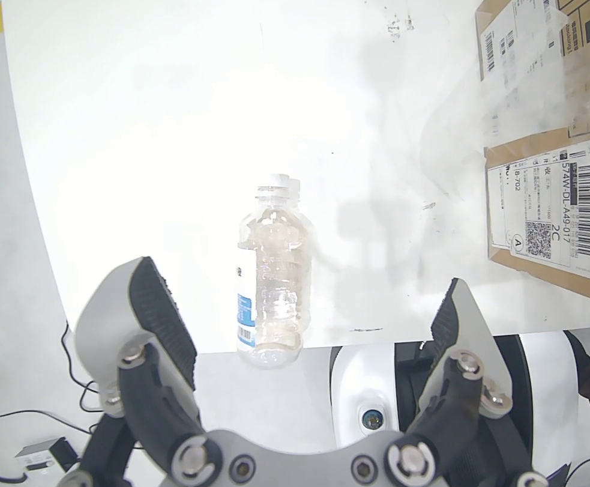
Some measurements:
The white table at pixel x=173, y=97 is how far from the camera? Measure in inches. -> about 11.9 in
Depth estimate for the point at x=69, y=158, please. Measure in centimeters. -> about 32.3 cm
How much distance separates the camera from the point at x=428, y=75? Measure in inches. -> about 10.7 in
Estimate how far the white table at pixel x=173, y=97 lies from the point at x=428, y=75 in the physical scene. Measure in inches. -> about 9.9 in
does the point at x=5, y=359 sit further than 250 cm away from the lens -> nope
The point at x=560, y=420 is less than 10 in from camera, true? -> nope
